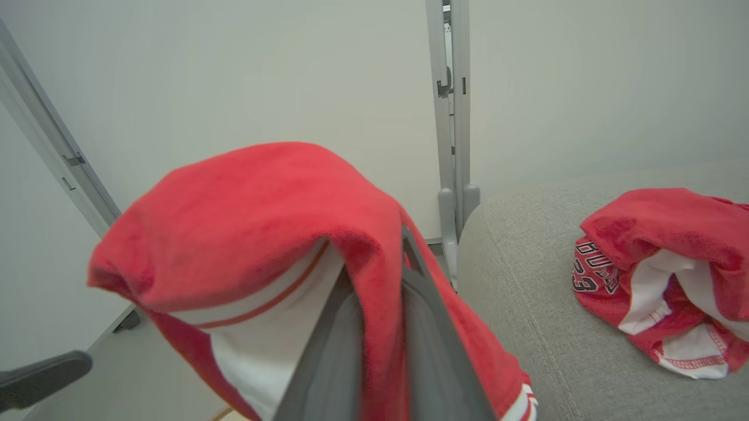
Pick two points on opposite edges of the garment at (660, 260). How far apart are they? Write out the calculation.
Actual size ≈ 14.0 cm
Opposite edges: (660, 189), (660, 364)
Size in pixels = 364 - 189 = 175 px
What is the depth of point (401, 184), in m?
0.762
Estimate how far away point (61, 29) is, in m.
0.599
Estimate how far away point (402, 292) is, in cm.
7.5
